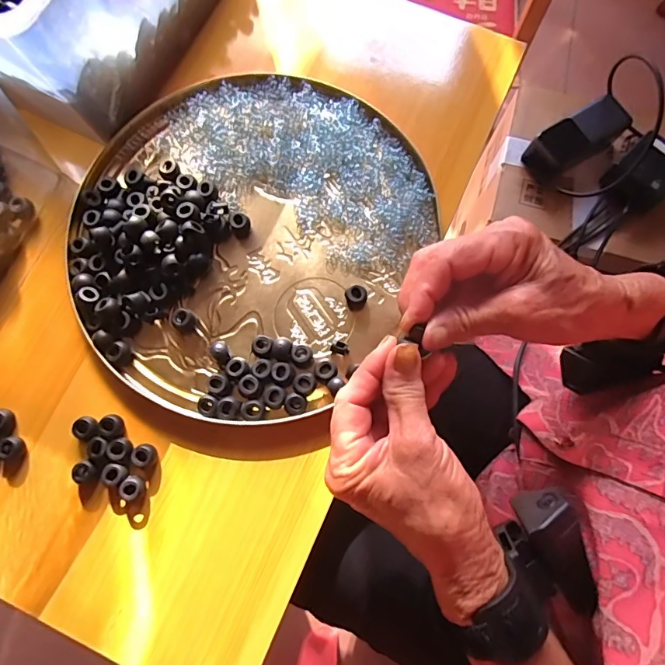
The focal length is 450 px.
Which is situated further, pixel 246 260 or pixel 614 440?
pixel 246 260

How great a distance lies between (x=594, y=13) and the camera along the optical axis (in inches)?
40.45

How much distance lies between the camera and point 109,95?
0.358 m

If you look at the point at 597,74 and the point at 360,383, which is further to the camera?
the point at 597,74

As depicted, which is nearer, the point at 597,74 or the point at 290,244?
the point at 290,244

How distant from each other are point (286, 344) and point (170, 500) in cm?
14.2

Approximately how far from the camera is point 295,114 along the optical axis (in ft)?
1.275

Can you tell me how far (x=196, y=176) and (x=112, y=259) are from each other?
0.097 meters

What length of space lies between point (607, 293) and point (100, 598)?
1.268 feet

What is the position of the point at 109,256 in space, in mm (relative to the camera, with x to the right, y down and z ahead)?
(-175, -59, 354)

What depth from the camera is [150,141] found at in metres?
0.394

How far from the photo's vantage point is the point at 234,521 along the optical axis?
0.324 metres

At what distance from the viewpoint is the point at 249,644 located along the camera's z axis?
31.4cm

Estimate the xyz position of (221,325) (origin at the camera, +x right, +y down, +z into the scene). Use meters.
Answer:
(-0.088, -0.006, 0.357)

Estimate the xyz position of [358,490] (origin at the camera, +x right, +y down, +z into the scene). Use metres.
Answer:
(0.014, 0.085, 0.244)

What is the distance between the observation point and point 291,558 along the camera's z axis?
327 millimetres

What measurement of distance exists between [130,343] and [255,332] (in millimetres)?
98

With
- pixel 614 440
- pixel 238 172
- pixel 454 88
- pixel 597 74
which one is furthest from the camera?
pixel 597 74

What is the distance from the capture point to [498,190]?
617mm

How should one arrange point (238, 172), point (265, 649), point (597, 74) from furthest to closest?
point (597, 74) > point (238, 172) > point (265, 649)

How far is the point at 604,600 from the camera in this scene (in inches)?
9.52

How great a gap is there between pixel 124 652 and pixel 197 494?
11.1cm

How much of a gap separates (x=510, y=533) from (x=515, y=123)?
1.968 feet
